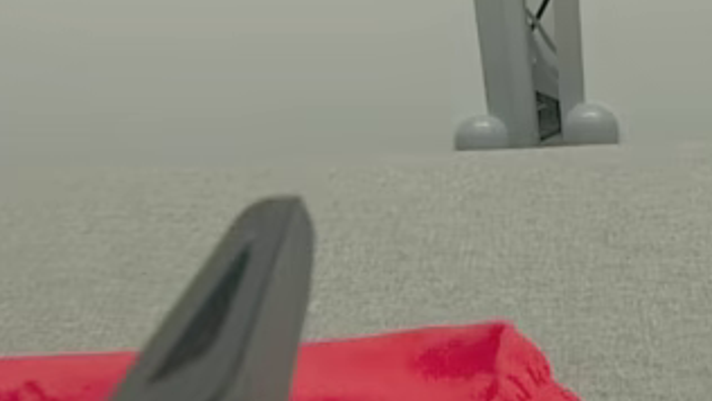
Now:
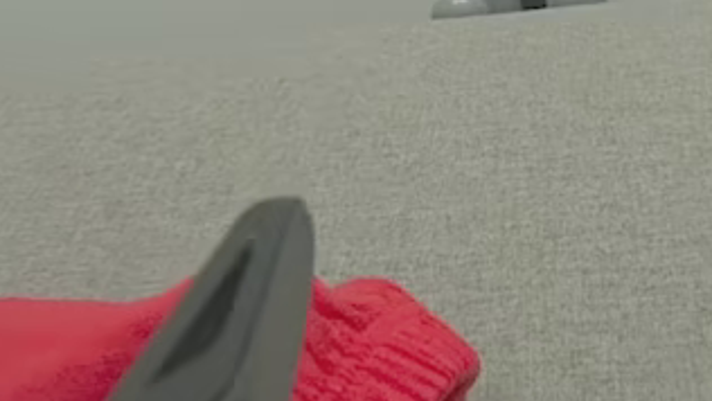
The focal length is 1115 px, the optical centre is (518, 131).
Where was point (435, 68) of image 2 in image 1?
[472, 200]
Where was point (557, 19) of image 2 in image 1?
[579, 158]
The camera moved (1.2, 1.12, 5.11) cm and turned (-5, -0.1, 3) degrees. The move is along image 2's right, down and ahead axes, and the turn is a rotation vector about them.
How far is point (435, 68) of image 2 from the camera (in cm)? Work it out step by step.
Same point in image 1: (472, 200)
Lens distortion: small
Corrected for the turn = (472, 200) rotated by (5, 0.1, -3) degrees = (475, 105)
Shift in x = 475 - 435 = 40 px
Pixels from centre = 475 - 518 = -43 px
Depth = (focal length * move right - pixels from centre * move ahead) / shift = (1115 * 1.2 - (-43) * 5.11) / 40 = (1338 - (-219.73)) / 40 = 1557.73 / 40 = 38.9 cm
